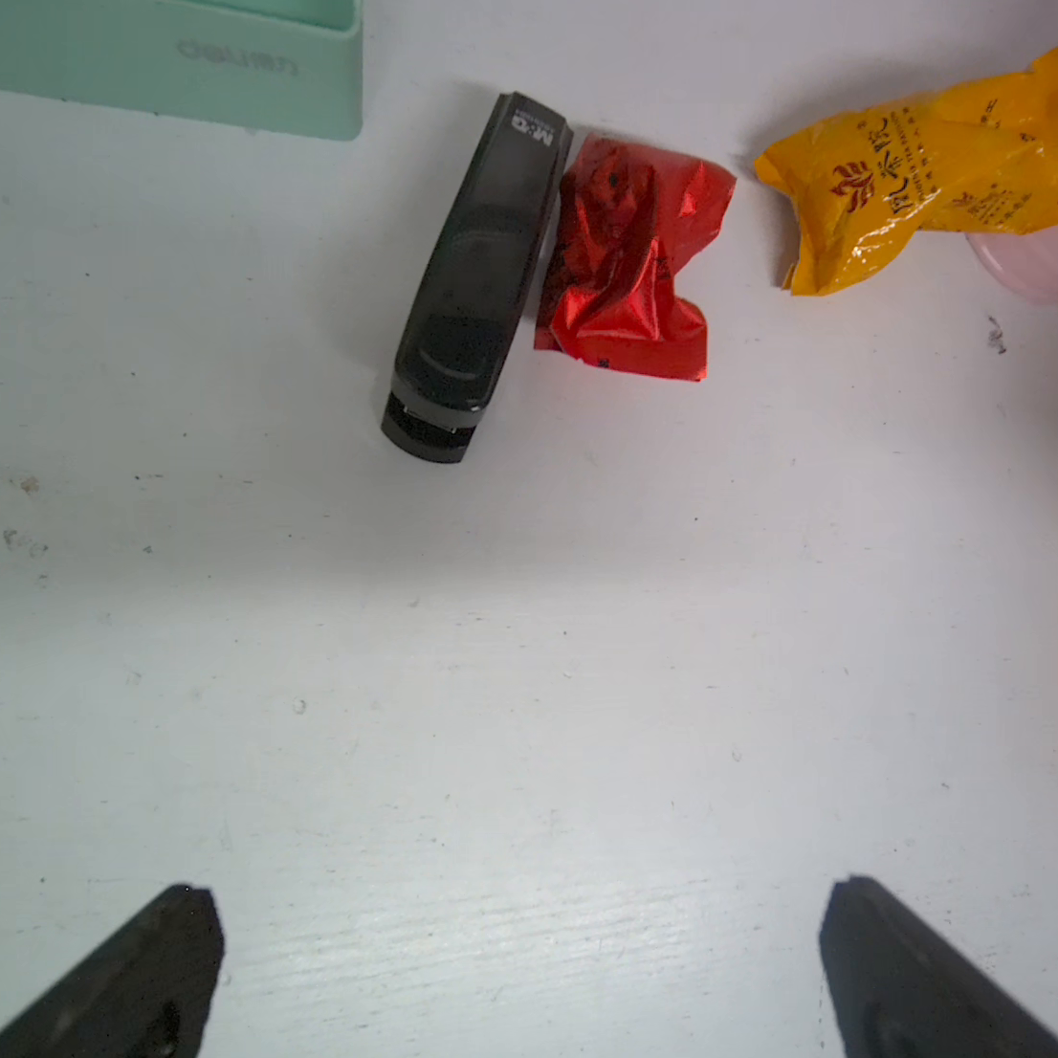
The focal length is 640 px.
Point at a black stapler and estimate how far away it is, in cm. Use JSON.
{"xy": [478, 277], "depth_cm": 18.0}
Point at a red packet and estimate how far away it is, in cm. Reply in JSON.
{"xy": [630, 257], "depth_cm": 19.6}
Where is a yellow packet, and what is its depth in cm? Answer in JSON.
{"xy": [930, 171], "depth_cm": 21.6}
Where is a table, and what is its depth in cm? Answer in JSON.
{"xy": [514, 628], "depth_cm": 21.8}
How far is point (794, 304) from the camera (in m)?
0.252
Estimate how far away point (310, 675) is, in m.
0.202
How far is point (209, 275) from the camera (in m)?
0.201
